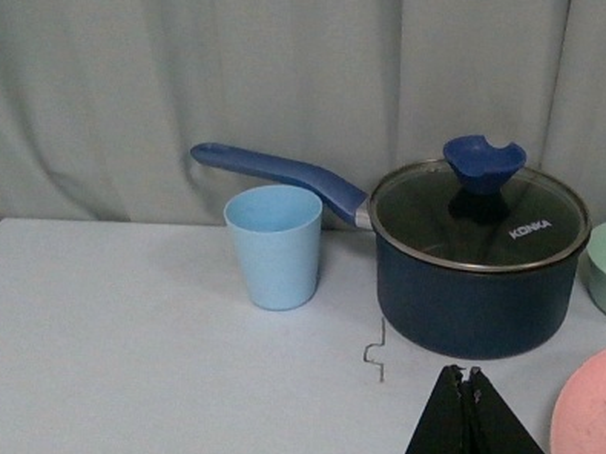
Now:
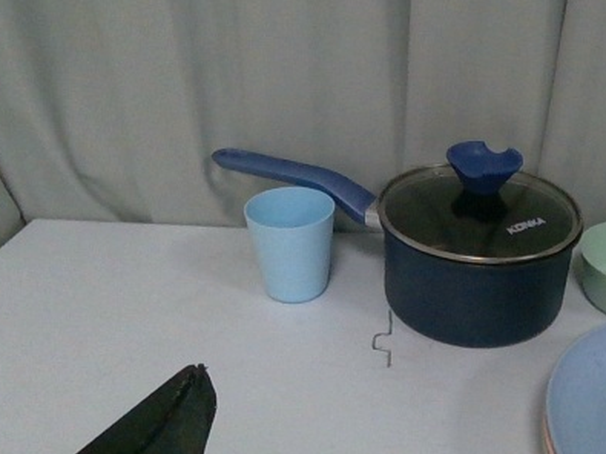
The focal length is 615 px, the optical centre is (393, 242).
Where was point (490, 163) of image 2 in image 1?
[490, 160]
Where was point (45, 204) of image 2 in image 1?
[14, 203]
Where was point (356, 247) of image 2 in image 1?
[347, 247]
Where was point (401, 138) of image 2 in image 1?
[393, 132]
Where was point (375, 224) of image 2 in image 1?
[366, 225]
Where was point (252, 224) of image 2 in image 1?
[233, 228]
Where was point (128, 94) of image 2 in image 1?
[96, 85]
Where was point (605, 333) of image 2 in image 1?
out of view
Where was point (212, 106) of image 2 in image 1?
[189, 98]
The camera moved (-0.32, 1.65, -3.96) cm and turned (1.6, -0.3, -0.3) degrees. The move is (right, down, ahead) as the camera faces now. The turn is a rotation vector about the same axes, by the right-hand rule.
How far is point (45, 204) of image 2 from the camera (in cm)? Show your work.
Match in image 1: (14, 203)
Lens distortion: small
Without the rotation = (14, 203) rotated by (-1.6, 0.3, 0.3) degrees = (19, 218)
Shift in x = 19 - 45 = -26 px
Pixels from centre = 19 - 393 = -374 px
Depth = (focal length * move right - pixels from centre * move ahead) / shift = (615 * (-0.32) - (-374) * (-3.96)) / (-26) = (-196.8 - 1481.04) / (-26) = -1677.84 / (-26) = 64.5 cm
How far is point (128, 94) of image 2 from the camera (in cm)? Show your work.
Match in image 1: (96, 85)
Lens distortion: small
Without the rotation = (96, 85) rotated by (-1.6, 0.3, 0.3) degrees = (103, 102)
Shift in x = 103 - 128 = -25 px
Pixels from centre = 103 - 393 = -290 px
Depth = (focal length * move right - pixels from centre * move ahead) / shift = (615 * (-0.32) - (-290) * (-3.96)) / (-25) = (-196.8 - 1148.4) / (-25) = -1345.2 / (-25) = 53.8 cm
